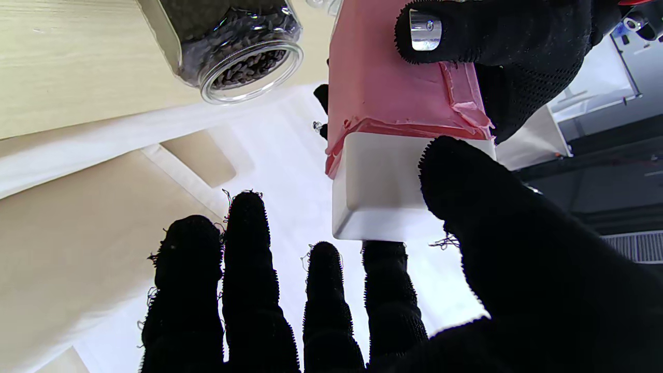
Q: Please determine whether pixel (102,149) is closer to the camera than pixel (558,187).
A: Yep.
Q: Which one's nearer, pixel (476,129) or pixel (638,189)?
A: pixel (476,129)
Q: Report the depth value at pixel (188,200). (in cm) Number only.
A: 49.8
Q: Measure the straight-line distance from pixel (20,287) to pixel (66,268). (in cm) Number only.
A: 4.7
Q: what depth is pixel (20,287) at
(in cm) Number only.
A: 34.7
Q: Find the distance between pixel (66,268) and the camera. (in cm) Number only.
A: 37.8
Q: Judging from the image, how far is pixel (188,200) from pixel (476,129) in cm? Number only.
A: 49.0
